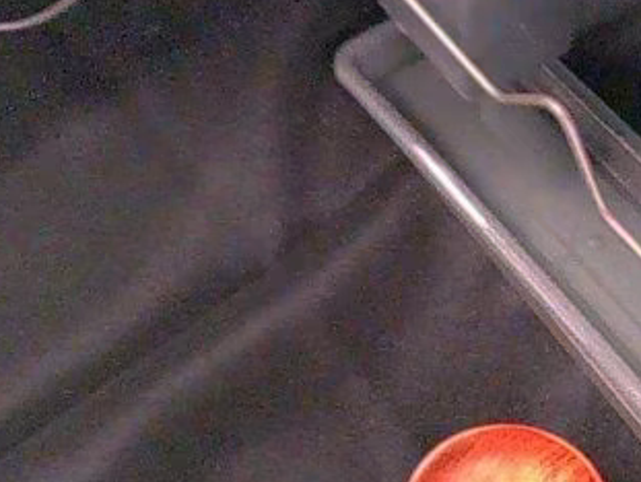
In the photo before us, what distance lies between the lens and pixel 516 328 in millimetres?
265

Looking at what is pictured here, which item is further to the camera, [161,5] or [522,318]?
[161,5]

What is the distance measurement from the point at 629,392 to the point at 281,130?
0.535 feet

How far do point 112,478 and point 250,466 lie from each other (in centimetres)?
4.4

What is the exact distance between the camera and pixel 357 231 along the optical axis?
0.294 metres

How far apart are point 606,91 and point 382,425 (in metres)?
0.158

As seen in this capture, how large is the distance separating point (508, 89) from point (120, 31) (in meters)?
0.171

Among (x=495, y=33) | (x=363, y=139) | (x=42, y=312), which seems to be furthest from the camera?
(x=363, y=139)

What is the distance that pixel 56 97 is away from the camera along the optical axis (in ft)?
1.111

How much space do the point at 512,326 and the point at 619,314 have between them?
0.113 feet

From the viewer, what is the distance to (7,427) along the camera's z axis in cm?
26.8

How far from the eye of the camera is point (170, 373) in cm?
27.1

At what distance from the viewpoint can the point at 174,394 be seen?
26.7 centimetres

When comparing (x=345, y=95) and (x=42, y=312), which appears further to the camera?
(x=345, y=95)

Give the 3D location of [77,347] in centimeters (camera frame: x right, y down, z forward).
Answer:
(-8.3, 3.7, 28.0)

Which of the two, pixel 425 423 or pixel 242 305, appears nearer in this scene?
pixel 425 423

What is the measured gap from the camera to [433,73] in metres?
0.314

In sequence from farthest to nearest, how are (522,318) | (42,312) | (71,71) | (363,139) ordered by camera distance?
(71,71) → (363,139) → (42,312) → (522,318)

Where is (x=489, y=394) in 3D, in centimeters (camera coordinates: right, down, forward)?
(5.4, 4.9, 25.5)

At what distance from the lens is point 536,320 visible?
0.266 m

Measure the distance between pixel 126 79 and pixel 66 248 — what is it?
0.079 meters

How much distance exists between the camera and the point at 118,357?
0.276m

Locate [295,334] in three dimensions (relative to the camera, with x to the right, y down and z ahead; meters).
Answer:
(-0.008, 0.032, 0.274)
